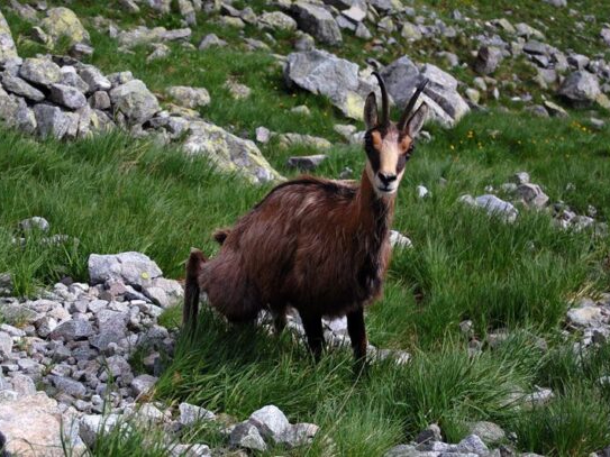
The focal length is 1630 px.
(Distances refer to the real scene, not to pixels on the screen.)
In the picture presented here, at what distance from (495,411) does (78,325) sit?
7.95 ft

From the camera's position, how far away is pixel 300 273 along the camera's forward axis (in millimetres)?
8766

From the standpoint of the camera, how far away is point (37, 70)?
57.1ft

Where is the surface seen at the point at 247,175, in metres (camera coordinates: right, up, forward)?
(-0.60, 0.55, 17.09)

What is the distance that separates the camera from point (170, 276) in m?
11.7

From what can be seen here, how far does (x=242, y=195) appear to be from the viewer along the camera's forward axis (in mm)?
15092

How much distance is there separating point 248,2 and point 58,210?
24952mm

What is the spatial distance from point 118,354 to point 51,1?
73.2 ft

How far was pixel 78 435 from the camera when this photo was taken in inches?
247

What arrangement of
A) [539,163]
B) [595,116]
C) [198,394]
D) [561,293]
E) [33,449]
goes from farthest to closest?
[595,116] → [539,163] → [561,293] → [198,394] → [33,449]

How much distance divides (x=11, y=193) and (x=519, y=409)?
4.80 metres

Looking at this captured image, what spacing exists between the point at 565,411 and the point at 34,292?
3.59 metres

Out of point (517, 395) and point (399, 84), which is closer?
point (517, 395)

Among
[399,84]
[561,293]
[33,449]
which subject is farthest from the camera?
[399,84]

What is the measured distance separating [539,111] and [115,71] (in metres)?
15.4

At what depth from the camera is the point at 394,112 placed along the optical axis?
28396 mm

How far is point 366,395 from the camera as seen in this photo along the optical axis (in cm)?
859

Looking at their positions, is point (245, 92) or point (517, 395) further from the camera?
point (245, 92)

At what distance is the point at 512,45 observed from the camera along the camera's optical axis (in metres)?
43.0

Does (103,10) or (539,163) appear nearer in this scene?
(539,163)

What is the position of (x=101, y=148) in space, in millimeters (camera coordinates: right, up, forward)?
(-1898, 744, 15244)

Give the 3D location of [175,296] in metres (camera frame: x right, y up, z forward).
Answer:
(-0.86, -0.45, 10.83)

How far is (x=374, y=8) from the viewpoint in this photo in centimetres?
4054
